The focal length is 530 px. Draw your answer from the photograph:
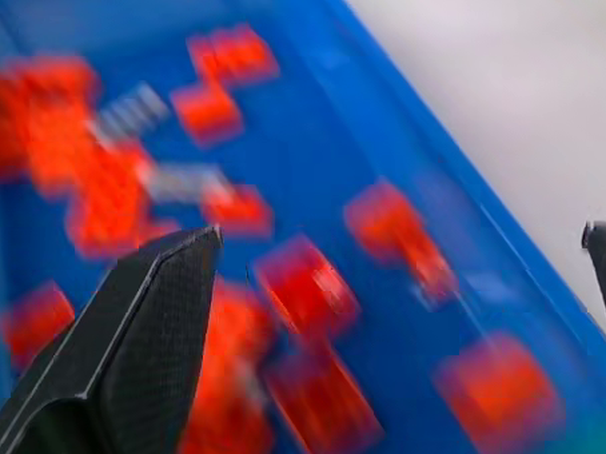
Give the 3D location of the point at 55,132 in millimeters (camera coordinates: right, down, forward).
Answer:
(-137, -52, 294)

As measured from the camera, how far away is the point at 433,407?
0.674 ft

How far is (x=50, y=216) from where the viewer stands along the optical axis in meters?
0.265

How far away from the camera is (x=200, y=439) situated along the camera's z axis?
198 mm

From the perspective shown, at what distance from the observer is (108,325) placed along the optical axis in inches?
2.62

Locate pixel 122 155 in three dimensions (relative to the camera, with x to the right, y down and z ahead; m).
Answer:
(-0.097, -0.039, 0.286)

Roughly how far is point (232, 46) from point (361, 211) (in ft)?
0.489

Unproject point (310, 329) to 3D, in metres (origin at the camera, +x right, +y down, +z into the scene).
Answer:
(0.003, 0.043, 0.226)

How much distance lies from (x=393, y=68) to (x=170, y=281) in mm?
212

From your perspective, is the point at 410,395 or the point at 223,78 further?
the point at 223,78

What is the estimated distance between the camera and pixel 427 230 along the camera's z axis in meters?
0.251

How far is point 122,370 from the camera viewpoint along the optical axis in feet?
0.210

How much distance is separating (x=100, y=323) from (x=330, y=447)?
6.08 inches

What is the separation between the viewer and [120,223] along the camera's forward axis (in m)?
0.263

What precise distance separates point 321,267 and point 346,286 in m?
0.014

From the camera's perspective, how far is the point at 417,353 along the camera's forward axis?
22.0cm

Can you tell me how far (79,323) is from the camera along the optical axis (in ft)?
0.221

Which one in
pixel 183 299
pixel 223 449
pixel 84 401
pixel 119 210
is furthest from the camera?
pixel 119 210

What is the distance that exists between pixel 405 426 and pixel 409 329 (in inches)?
1.61

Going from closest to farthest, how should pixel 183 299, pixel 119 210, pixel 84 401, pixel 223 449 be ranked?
pixel 84 401
pixel 183 299
pixel 223 449
pixel 119 210

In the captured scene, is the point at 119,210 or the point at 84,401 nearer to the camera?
the point at 84,401

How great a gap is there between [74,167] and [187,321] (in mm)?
228

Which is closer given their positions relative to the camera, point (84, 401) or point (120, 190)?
point (84, 401)
